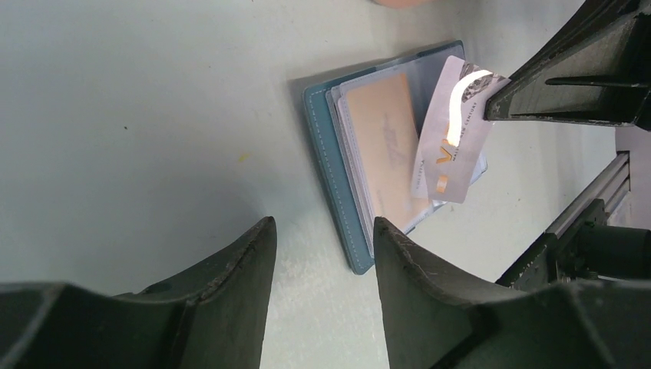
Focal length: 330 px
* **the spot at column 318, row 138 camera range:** 16cm
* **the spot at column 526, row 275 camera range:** 33cm
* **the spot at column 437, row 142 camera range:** 21cm
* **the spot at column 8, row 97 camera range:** 10cm
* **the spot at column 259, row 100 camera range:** 15cm
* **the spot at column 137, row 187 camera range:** 12cm
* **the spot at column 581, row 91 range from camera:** 19cm
